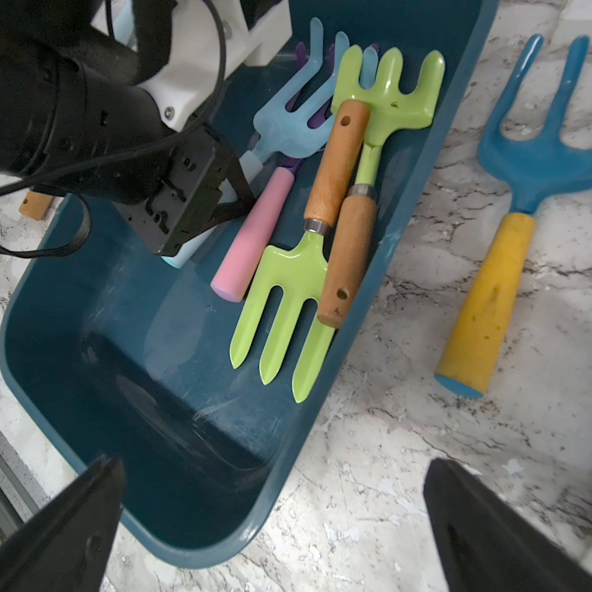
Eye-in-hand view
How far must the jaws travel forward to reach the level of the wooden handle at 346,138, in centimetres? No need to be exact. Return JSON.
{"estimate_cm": 17}
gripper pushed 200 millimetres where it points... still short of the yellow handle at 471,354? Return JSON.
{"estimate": false}
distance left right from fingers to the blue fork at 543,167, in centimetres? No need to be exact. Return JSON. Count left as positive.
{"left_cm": -16}
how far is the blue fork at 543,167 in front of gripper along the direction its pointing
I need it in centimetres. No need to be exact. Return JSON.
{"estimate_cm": 15}
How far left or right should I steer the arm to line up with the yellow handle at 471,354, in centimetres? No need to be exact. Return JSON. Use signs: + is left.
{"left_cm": -11}
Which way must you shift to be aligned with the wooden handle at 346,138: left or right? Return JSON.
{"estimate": "right"}
